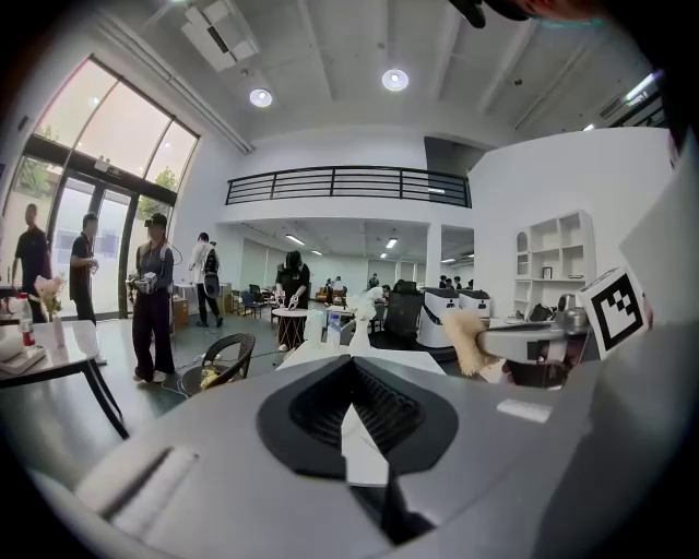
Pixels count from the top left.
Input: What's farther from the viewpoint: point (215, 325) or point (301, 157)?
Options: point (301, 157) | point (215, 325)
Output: point (301, 157)
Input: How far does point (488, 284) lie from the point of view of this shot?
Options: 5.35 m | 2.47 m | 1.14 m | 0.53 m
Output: 2.47 m
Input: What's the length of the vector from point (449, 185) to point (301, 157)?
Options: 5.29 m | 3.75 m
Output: 3.75 m
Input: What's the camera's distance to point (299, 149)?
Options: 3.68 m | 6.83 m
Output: 3.68 m
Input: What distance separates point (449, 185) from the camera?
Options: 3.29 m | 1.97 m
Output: 3.29 m
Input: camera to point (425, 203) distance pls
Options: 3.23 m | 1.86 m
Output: 3.23 m
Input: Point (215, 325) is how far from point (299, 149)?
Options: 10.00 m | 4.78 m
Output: 4.78 m
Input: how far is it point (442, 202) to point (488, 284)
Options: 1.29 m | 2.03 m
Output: 2.03 m
